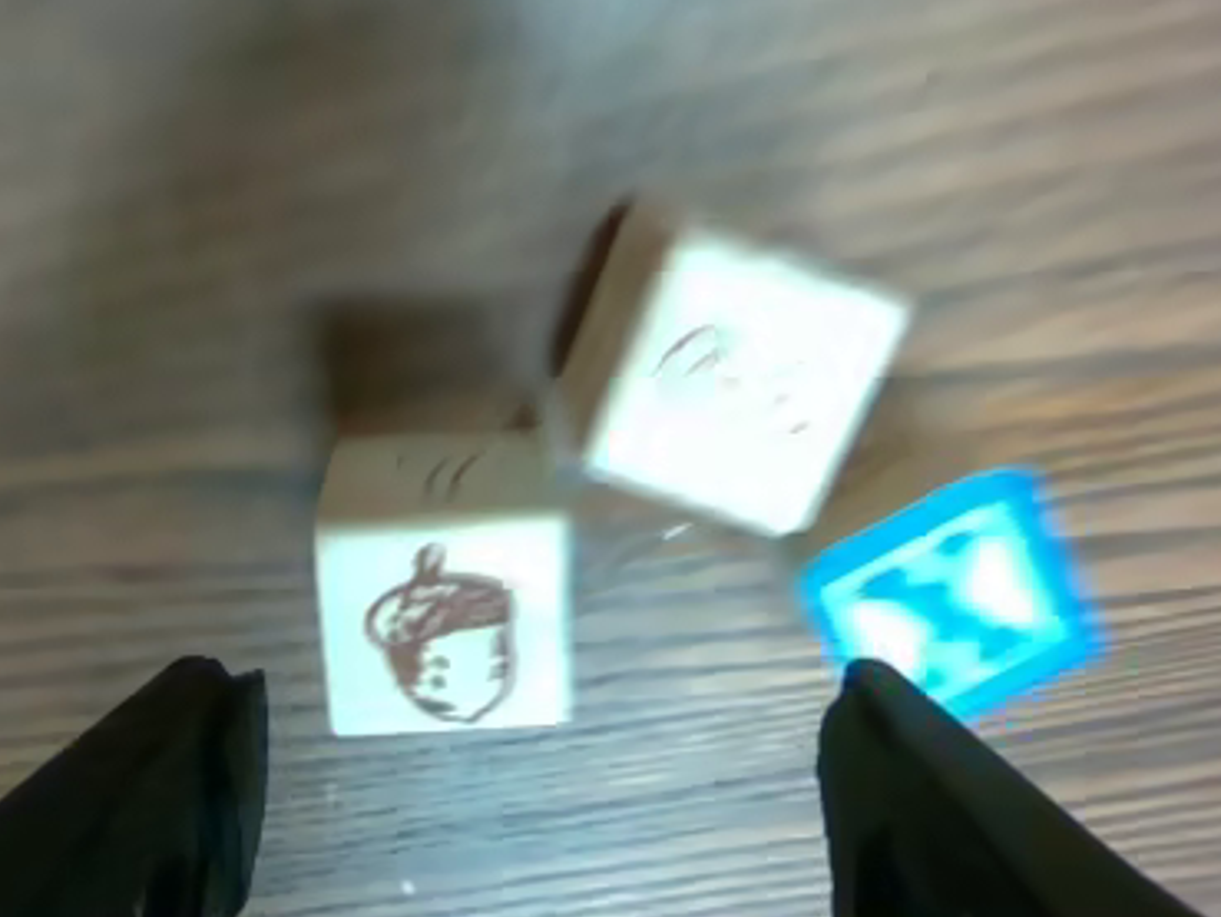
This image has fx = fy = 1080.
Numbering them 1 and 2 from the right in this photo, which gets number 1, the blue-faced cube near (941, 597) or the white cube near (441, 504)? the blue-faced cube
If a cursor that belongs on the blue-faced cube near (941, 597) sat on the white cube near (441, 504) instead, which way would it be off, left or right? left
